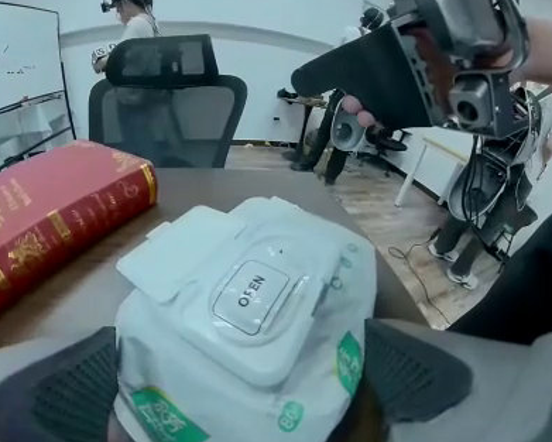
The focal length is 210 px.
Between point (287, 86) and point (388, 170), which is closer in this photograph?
point (287, 86)

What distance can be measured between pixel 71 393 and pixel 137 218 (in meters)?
0.18

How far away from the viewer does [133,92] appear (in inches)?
20.56

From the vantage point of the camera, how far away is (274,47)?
7.271ft

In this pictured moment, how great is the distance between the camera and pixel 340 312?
11.5 centimetres

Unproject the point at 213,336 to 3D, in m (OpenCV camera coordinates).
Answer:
(-0.028, 0.054, 0.089)

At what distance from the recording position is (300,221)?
16.9 centimetres

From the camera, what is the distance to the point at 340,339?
4.20 inches

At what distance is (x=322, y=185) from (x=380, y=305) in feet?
0.69

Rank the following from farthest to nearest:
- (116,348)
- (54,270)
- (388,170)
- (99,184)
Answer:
1. (388,170)
2. (99,184)
3. (54,270)
4. (116,348)

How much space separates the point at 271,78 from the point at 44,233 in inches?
117.33

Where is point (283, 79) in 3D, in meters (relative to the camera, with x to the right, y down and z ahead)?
(0.138, -1.827, 2.501)

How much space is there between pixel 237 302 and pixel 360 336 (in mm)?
75

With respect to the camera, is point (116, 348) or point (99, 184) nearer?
point (116, 348)

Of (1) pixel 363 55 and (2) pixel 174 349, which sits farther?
(1) pixel 363 55

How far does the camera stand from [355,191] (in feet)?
7.42

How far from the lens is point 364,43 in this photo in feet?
0.45

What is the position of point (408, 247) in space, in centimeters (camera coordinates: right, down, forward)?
(107.2, 20.9, 162.0)

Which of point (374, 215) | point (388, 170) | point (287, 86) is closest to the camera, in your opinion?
point (374, 215)

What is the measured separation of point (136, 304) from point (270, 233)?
0.321 ft

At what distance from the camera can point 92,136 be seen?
509 millimetres

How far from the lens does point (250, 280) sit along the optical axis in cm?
11.7

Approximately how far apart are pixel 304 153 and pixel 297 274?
8.976ft
